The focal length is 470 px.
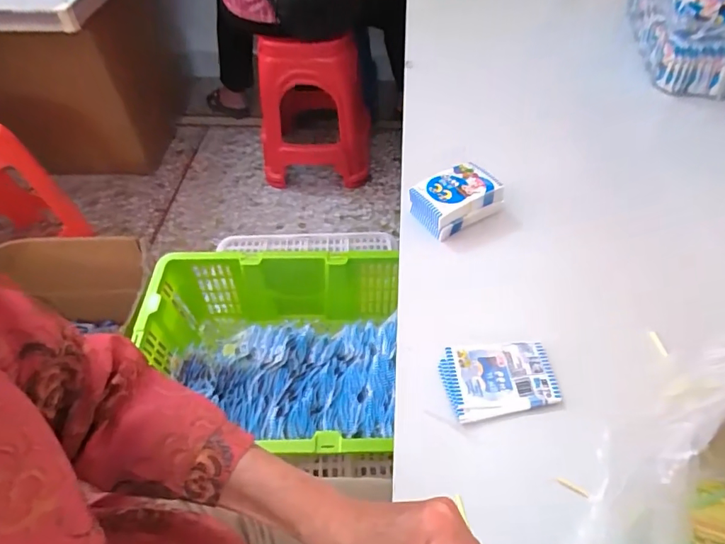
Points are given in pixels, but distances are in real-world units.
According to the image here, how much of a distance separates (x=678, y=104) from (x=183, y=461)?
96.4 cm

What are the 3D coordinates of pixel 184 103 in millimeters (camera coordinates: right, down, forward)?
(-563, -532, 1497)

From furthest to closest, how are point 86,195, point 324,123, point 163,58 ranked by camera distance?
point 324,123 → point 86,195 → point 163,58

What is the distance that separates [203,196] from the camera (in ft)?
5.443

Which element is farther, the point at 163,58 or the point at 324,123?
the point at 324,123

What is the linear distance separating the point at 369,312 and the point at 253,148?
1086 mm

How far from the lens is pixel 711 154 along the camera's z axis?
90.7cm

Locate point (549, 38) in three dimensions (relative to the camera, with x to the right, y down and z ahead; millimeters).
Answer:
(478, -597, 1205)

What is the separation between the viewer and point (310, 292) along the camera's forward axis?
89.1 centimetres

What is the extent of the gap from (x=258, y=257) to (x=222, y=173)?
40.06 inches

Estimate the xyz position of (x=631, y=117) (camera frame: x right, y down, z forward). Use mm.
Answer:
(541, -311, 945)

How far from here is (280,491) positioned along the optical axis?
31.2 centimetres

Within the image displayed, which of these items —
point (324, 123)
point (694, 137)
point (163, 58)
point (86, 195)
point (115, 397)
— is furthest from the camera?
point (324, 123)

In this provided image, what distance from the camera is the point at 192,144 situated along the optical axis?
184.1 centimetres

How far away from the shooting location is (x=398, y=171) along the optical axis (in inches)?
67.74

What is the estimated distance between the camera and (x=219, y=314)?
0.949 metres

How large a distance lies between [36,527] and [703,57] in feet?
3.307

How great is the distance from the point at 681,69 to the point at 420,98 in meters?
0.923

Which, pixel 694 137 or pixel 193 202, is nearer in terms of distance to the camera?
pixel 694 137

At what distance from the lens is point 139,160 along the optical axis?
1570 millimetres

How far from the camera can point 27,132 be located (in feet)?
4.910

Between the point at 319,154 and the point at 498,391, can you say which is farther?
the point at 319,154

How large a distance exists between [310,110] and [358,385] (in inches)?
51.60
